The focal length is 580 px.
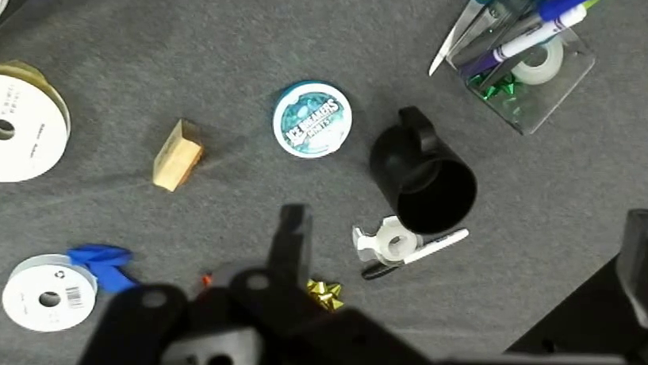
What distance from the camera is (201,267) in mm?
645

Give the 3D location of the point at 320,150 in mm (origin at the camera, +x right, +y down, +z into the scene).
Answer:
(-3, -32, 584)

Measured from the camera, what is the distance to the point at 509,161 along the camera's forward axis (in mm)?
664

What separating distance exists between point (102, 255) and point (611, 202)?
608mm

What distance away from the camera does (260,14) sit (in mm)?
529

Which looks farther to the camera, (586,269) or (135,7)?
(586,269)

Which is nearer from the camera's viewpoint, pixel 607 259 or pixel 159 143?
pixel 159 143

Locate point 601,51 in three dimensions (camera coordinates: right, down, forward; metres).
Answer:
(0.308, -0.146, 0.622)

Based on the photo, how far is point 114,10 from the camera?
503 mm

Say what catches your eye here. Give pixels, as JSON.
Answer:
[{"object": "small clear bin", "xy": [555, 97]}]

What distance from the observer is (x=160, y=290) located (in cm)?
11.1

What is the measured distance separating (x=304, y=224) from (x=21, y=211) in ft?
1.67

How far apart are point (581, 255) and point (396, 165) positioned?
0.37 meters

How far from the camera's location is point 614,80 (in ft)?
2.11

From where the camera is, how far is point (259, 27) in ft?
1.75

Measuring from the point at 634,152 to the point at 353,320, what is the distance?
717 millimetres

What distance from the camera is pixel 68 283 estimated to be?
1.967 feet
